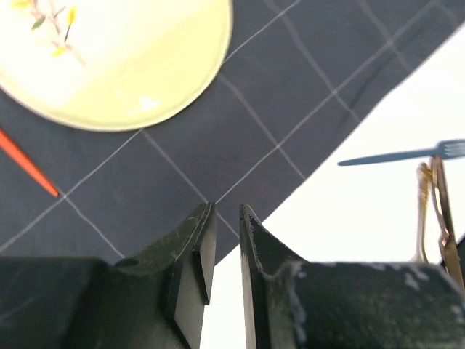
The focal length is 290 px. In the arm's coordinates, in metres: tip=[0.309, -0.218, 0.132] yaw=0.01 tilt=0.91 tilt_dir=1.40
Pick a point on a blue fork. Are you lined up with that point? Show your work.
Blue fork: at (447, 149)
Going straight down, the gripper lands at: (202, 194)
Gap right in the picture ~ 0.290 m
Gap up in the picture ~ 0.051 m
Picture right, in the arm's axes = (cos(yaw), sin(yaw)) = (cos(0.01), sin(0.01)) = (1.000, 0.010)
Picture up, in the arm's axes = (-sin(yaw), cos(yaw)) = (-0.010, 1.000)
Move = gap right * picture right + gap up * picture up = 0.290 * (1.000, 0.010) + 0.051 * (-0.010, 1.000) = (0.289, 0.054) m
Goal = tip + move = (0.309, -0.218) + (0.289, 0.054) = (0.598, -0.164) m
Distance to move = sqrt(0.289**2 + 0.054**2) = 0.294 m
Lined up (within 0.02 m)? 0.294 >= 0.02, so no
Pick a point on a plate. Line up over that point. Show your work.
Plate: at (92, 65)
Going straight down, the gripper lands at: (202, 194)
Gap right in the picture ~ -0.095 m
Gap up in the picture ~ 0.109 m
Picture right, in the arm's axes = (cos(yaw), sin(yaw)) = (cos(0.01), sin(0.01)) = (1.000, 0.010)
Picture up, in the arm's axes = (-sin(yaw), cos(yaw)) = (-0.010, 1.000)
Move = gap right * picture right + gap up * picture up = -0.095 * (1.000, 0.010) + 0.109 * (-0.010, 1.000) = (-0.096, 0.108) m
Goal = tip + move = (0.309, -0.218) + (-0.096, 0.108) = (0.213, -0.110) m
Distance to move = sqrt((-0.096)**2 + 0.108**2) = 0.144 m
Lined up before moving (within 0.02 m)? 0.144 >= 0.02, so no
